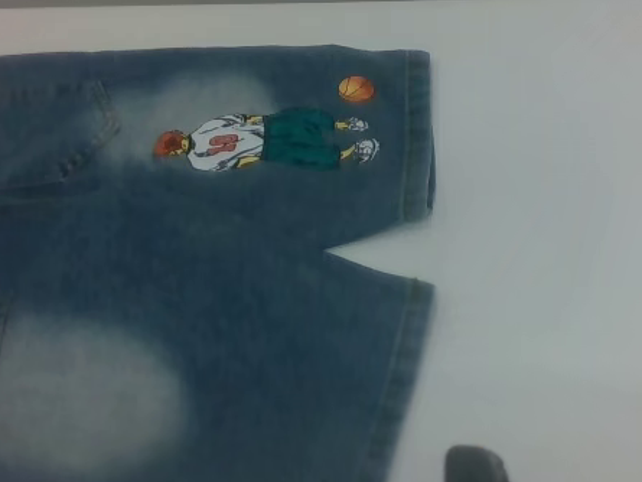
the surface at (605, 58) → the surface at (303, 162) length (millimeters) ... 246
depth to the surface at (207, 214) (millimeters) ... 587
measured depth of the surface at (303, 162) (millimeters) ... 619
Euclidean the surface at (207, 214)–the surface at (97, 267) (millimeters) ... 78
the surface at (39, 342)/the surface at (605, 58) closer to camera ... surface at (39, 342)
